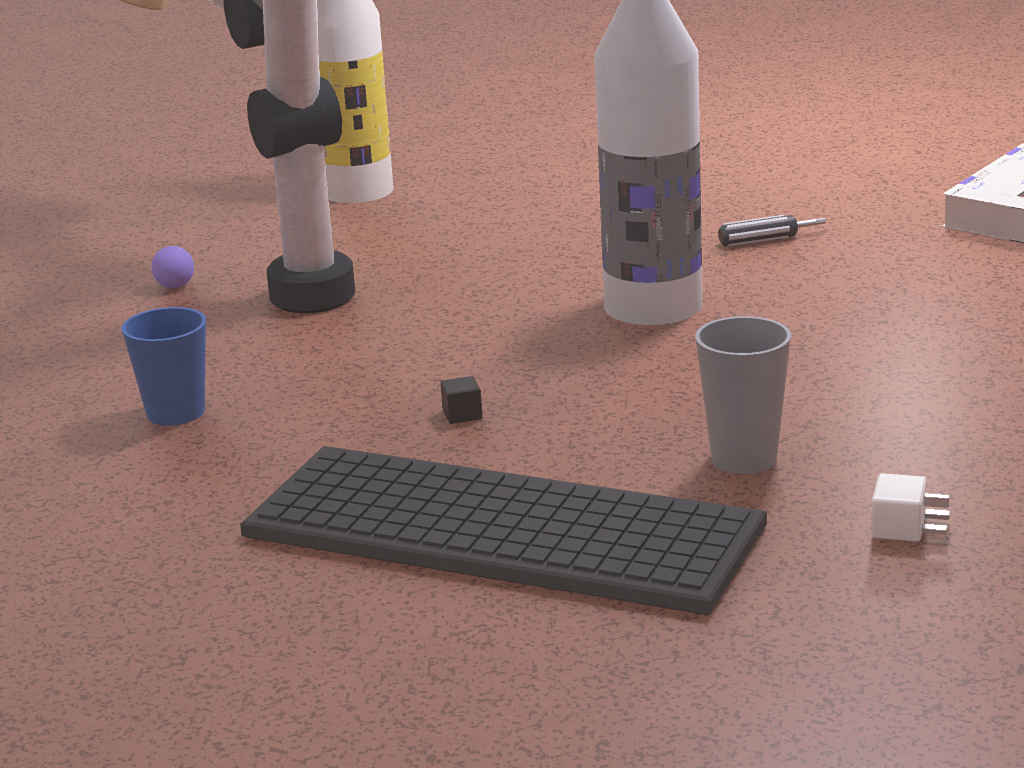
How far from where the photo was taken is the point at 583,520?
1510 mm

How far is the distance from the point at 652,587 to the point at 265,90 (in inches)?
26.21

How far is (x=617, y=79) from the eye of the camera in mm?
1776

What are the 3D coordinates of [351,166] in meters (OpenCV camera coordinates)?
(-0.164, -0.222, 2.169)

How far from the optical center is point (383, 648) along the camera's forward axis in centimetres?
140.2

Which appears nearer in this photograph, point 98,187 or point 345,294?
point 345,294

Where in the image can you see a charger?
[905, 508]

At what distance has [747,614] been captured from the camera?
1.42 metres

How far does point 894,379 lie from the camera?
1733 mm

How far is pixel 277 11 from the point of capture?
1.81m

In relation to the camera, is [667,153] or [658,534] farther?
[667,153]

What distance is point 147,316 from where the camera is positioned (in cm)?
174.1

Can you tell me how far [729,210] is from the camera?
210.7cm

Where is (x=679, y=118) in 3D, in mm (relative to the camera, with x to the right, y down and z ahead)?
(141, -224, 1789)

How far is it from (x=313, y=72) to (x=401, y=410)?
1.071 ft

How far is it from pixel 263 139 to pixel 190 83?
769 mm

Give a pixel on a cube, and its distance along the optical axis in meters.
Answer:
(461, 399), 1.695 meters

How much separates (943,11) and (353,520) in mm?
1479

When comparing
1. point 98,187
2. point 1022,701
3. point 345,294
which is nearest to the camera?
point 1022,701
